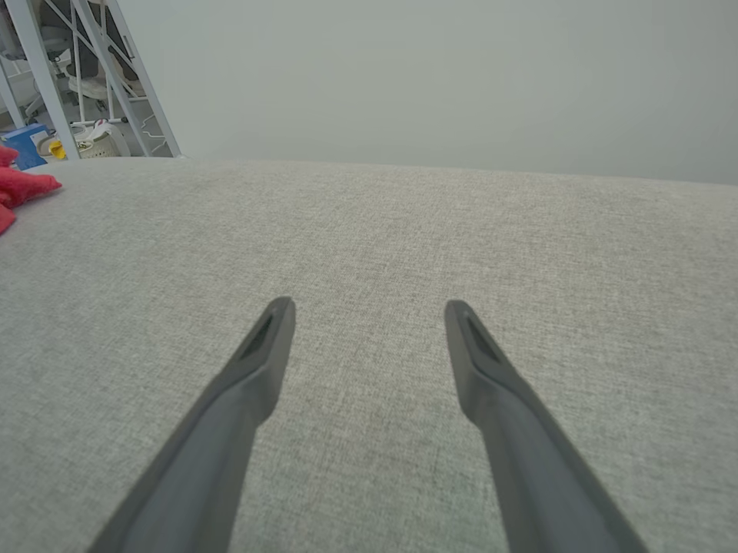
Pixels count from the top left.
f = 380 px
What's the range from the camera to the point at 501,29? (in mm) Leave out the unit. 372
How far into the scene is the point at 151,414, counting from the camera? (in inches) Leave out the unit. 5.3
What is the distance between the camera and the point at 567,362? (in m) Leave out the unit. 0.132
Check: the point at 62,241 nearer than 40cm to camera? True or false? true
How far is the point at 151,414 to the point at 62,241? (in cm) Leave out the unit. 18.3
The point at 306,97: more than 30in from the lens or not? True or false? false
